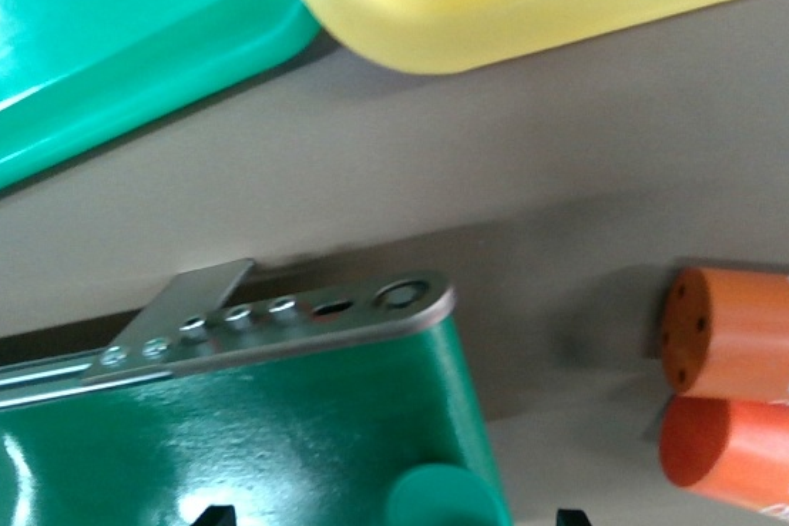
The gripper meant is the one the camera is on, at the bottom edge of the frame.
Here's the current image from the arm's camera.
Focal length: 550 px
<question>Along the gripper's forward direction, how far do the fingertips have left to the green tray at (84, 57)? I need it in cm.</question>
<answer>2.9 centimeters.</answer>
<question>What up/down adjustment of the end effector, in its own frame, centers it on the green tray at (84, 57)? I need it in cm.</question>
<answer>Up by 14.3 centimeters.</answer>
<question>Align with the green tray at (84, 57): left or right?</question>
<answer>Left.</answer>
